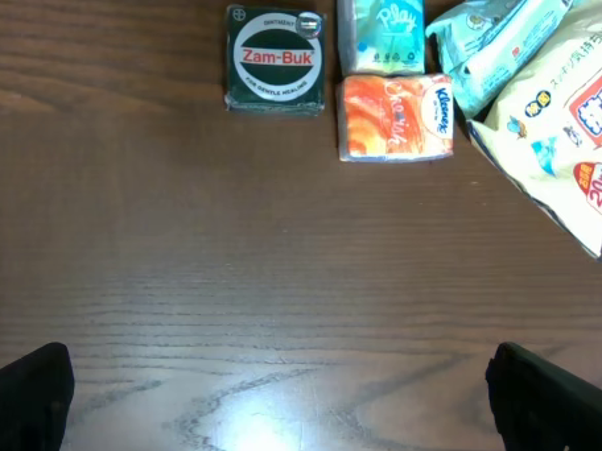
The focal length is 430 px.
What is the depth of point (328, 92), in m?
0.30
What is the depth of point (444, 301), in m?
0.31
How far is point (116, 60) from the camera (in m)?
0.28
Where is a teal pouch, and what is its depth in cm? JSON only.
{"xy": [495, 29], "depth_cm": 27.0}
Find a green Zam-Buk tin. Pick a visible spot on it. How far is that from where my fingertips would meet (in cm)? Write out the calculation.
Where the fingertips would meet: at (273, 368), depth ≈ 9.5 cm
Green Zam-Buk tin: at (276, 36), depth ≈ 27.0 cm
Forward = object depth - fingertip depth = 27.0 - 9.5 = 17.5 cm
Right of the fingertips ≈ 0.0 cm
Down from the fingertips ≈ -14.8 cm
Total distance = √(forward² + right² + down²) = √(17.5² + 0.0² + (-14.8)²) = 22.9 cm
